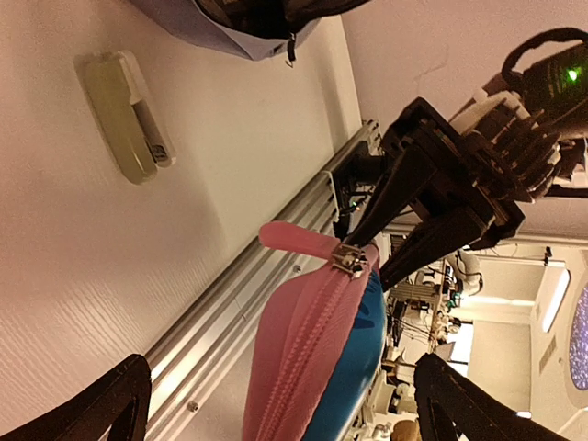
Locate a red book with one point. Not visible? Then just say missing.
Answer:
missing
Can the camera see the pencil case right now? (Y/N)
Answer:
Y.
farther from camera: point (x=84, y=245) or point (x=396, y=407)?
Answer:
point (x=396, y=407)
